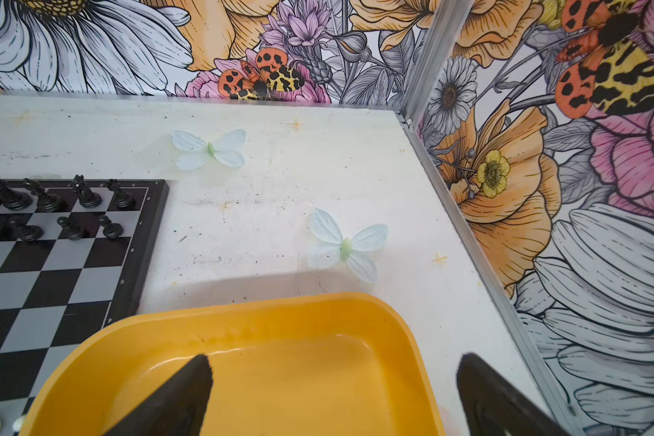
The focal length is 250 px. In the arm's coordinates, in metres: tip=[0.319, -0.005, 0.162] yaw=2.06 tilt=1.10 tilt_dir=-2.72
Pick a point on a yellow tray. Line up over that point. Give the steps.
Yellow tray: at (317, 367)
Going straight down, the gripper lands at: (306, 397)
Gap right in the image ≈ 0.010 m
Gap up in the image ≈ 0.022 m
Image right, in the arm's axes = (cos(yaw), sin(yaw)) = (cos(2.06), sin(2.06)) = (-0.470, 0.883)
Image up, in the arm's axes = (-sin(yaw), cos(yaw)) = (-0.883, -0.470)
Move = gap right · image right + gap up · image up = 0.010 · (-0.470, 0.883) + 0.022 · (-0.883, -0.470) = (-0.024, -0.002) m
Target = tip + move = (0.319, -0.005) + (-0.024, -0.002) = (0.295, -0.007) m
Distance to move = √((-0.024)² + (-0.002)²) = 0.024 m
Lined up to begin with (within 0.02 m)? 0.024 ≥ 0.02, so no
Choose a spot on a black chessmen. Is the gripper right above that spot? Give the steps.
Black chessmen: at (90, 200)
Going straight down, the gripper lands at: (306, 397)
Gap right in the image ≈ -0.241 m
Gap up in the image ≈ 0.165 m
Image right, in the arm's axes = (cos(yaw), sin(yaw)) = (cos(2.06), sin(2.06)) = (-0.470, 0.883)
Image up, in the arm's axes = (-sin(yaw), cos(yaw)) = (-0.883, -0.470)
Move = gap right · image right + gap up · image up = -0.241 · (-0.470, 0.883) + 0.165 · (-0.883, -0.470) = (-0.032, -0.290) m
Target = tip + move = (0.319, -0.005) + (-0.032, -0.290) = (0.287, -0.295) m
Distance to move = √((-0.032)² + (-0.290)²) = 0.292 m
Lined up (within 0.02 m)? 0.292 ≥ 0.02, so no
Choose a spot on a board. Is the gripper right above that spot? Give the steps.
Board: at (60, 286)
Going straight down, the gripper lands at: (306, 397)
Gap right in the image ≈ -0.226 m
Gap up in the image ≈ 0.078 m
Image right, in the arm's axes = (cos(yaw), sin(yaw)) = (cos(2.06), sin(2.06)) = (-0.470, 0.883)
Image up, in the arm's axes = (-sin(yaw), cos(yaw)) = (-0.883, -0.470)
Move = gap right · image right + gap up · image up = -0.226 · (-0.470, 0.883) + 0.078 · (-0.883, -0.470) = (0.037, -0.236) m
Target = tip + move = (0.319, -0.005) + (0.037, -0.236) = (0.356, -0.241) m
Distance to move = √(0.037² + (-0.236)²) = 0.239 m
Lined up (within 0.02 m)? 0.239 ≥ 0.02, so no
